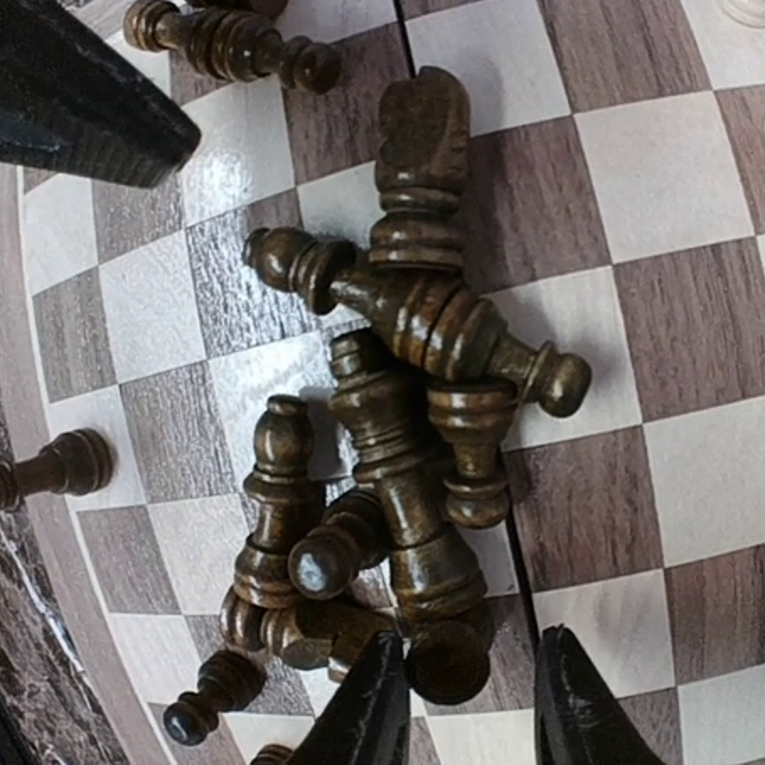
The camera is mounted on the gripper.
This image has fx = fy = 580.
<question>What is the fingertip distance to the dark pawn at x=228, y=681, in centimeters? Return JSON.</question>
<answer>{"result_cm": 6.8}</answer>
